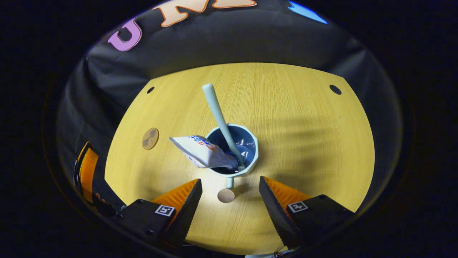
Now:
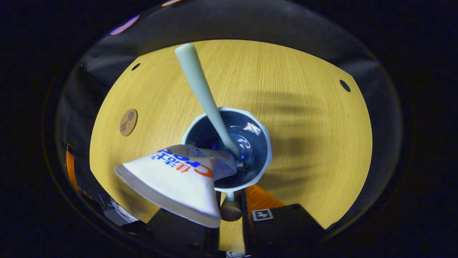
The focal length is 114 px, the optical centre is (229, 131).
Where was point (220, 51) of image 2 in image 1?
[223, 77]
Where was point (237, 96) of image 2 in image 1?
[238, 115]
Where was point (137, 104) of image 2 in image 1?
[157, 124]
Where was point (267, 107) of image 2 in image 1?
[262, 121]
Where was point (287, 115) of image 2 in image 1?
[279, 126]
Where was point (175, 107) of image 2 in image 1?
[191, 126]
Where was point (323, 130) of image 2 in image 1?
[314, 134]
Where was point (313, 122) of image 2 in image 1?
[304, 129]
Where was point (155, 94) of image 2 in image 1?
[173, 116]
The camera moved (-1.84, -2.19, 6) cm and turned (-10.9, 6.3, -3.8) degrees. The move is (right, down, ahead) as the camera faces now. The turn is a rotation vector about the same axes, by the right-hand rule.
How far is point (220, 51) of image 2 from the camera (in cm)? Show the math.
In image 1: (223, 77)
Lens distortion: too large to triangulate
Estimated depth ≈ 26.7 cm
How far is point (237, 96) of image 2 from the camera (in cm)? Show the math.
In image 1: (238, 115)
Lens distortion: too large to triangulate
Estimated depth ≈ 21.9 cm
